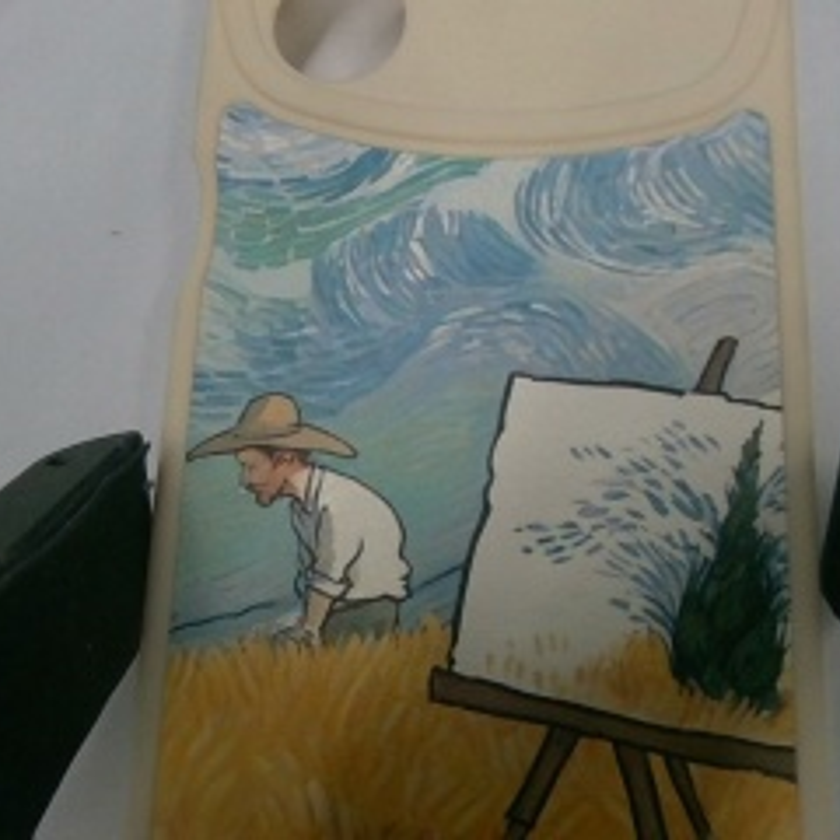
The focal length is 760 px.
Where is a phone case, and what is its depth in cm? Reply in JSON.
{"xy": [484, 603], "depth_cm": 7.9}
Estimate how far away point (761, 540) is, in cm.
7.9
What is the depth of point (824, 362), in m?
0.104
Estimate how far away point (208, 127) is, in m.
0.099
